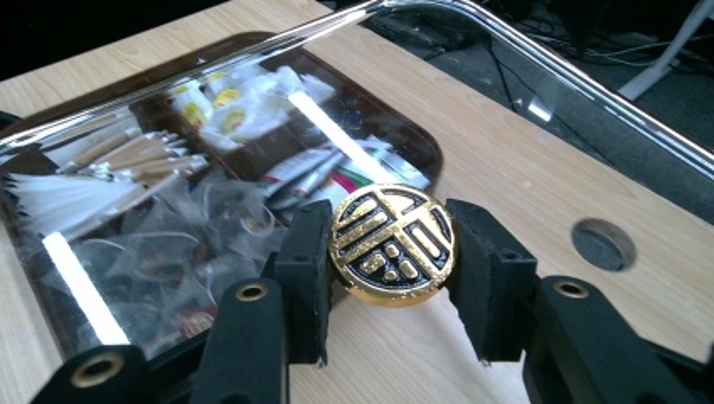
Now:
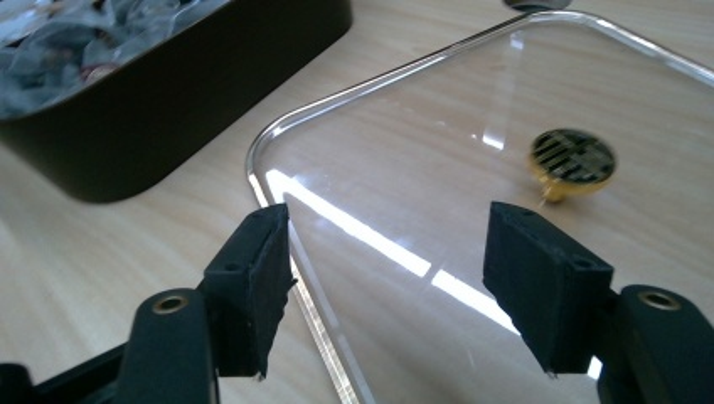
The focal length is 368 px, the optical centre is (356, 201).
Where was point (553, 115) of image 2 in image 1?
out of view
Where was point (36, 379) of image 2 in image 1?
out of view
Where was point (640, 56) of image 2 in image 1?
hidden
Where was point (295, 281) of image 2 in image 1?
out of view
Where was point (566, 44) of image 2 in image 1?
hidden
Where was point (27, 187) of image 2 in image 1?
hidden
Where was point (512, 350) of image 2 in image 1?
out of view
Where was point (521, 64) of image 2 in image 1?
hidden
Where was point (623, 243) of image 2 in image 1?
out of view
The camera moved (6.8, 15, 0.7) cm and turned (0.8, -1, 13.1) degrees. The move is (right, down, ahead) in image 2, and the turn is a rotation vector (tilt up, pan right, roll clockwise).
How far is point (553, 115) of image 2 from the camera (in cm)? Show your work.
Match in image 1: out of view, so can't triangulate
Estimated depth ~ 20.4 cm
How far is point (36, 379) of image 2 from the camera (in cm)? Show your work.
Match in image 1: out of view, so can't triangulate
Estimated depth ~ 15.3 cm
